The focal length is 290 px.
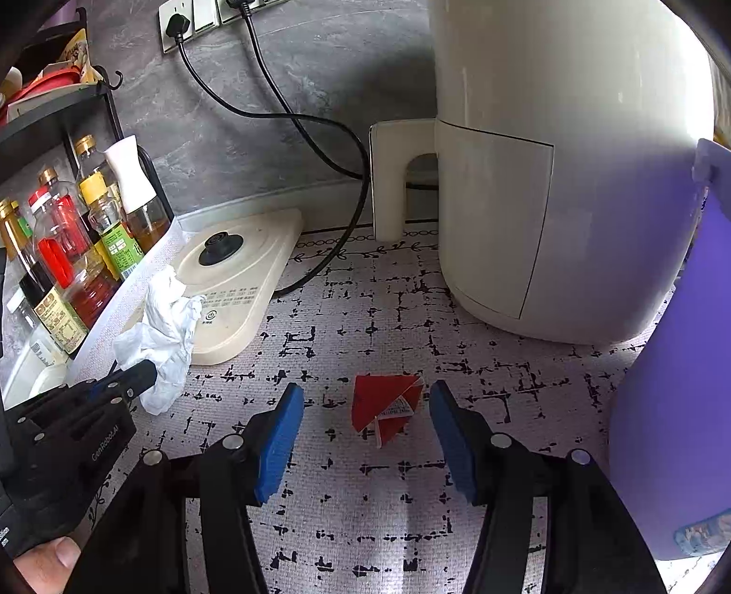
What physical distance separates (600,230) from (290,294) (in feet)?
0.80

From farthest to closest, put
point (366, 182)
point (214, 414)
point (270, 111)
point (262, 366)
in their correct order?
point (270, 111) > point (366, 182) > point (262, 366) > point (214, 414)

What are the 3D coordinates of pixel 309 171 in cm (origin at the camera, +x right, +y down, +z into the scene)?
(-6.9, -15.5, 32.5)

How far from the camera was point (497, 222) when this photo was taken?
141 mm

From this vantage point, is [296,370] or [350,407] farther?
[296,370]

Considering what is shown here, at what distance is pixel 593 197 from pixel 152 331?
26.2cm

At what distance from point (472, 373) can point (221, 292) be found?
21.1 centimetres

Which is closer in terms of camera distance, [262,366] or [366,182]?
[262,366]

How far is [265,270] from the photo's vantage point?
0.800 ft

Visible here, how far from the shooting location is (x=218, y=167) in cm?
32.0

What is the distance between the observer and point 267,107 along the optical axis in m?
0.27

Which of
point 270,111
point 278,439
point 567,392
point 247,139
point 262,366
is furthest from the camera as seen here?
point 247,139

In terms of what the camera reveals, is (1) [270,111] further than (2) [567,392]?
Yes

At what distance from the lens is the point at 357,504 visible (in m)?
0.12

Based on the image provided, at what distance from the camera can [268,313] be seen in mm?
242

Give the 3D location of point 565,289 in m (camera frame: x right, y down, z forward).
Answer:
(0.116, -0.006, 0.137)

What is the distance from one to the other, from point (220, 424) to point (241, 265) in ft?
0.50

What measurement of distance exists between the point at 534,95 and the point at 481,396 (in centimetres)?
16.6

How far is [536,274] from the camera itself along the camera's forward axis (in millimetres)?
141

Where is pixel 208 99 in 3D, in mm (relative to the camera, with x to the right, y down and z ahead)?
(-193, -249, 255)

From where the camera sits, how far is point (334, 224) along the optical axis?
345 millimetres

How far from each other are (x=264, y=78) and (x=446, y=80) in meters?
0.24

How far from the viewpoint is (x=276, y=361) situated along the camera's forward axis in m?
0.20
